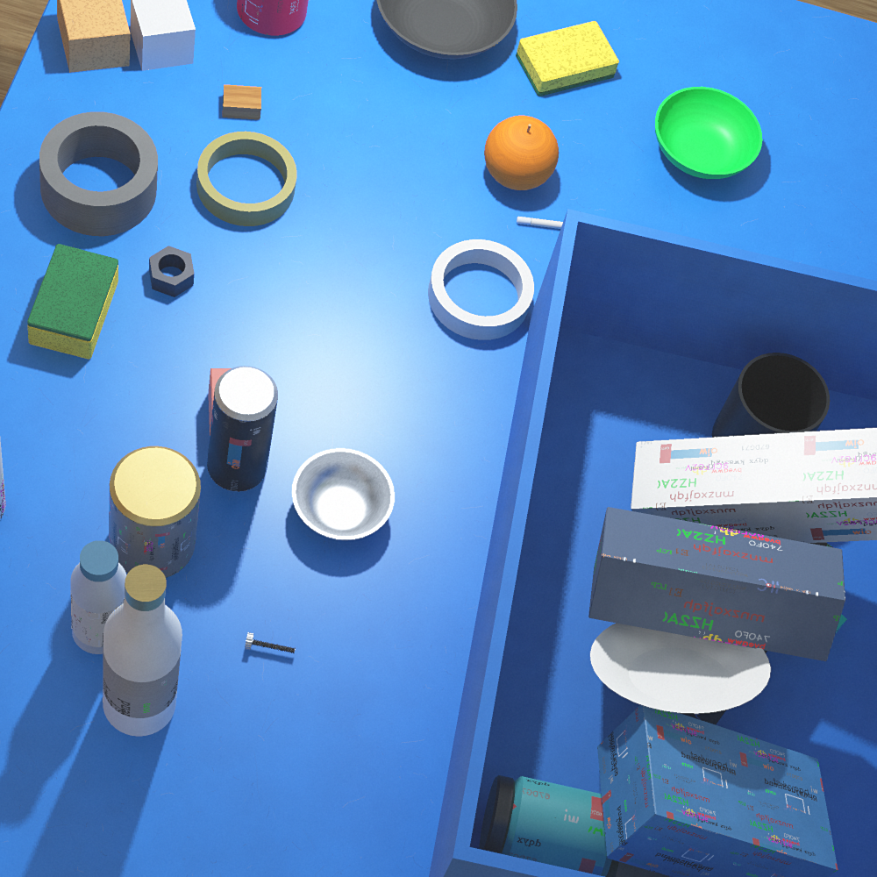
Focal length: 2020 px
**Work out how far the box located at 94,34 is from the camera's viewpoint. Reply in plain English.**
The depth of the box located at 94,34 is 1.94 m.

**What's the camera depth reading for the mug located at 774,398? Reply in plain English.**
The z-distance from the camera to the mug located at 774,398 is 1.88 m.

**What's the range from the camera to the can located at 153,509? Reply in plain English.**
The distance between the lens and the can located at 153,509 is 1.64 m.

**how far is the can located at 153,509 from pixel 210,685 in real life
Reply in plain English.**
The real-world distance between pixel 210,685 and the can located at 153,509 is approximately 0.16 m.

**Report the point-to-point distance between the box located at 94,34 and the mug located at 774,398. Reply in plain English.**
The actual distance between the box located at 94,34 and the mug located at 774,398 is close to 0.74 m.

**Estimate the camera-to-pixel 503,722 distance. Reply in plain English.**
Relative to the camera, pixel 503,722 sits at a depth of 1.71 m.

